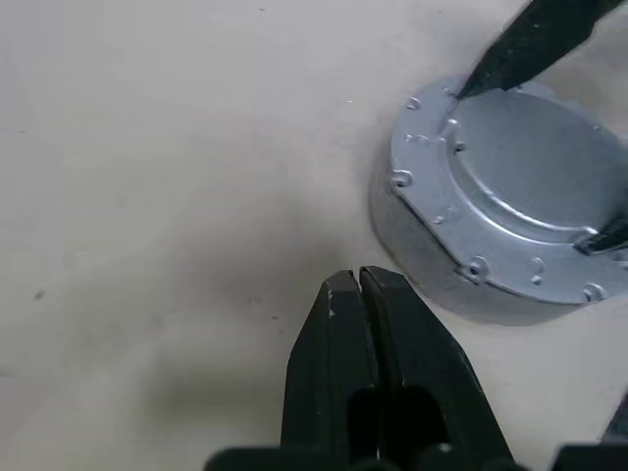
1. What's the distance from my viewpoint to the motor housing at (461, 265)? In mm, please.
110mm.
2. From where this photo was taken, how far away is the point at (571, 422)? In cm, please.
12.4cm.
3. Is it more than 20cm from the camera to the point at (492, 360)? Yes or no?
No.
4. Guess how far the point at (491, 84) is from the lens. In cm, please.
13.5cm.
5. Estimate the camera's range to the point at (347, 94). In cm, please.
17.9cm.
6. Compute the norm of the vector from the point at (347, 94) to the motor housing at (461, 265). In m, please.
0.105m.
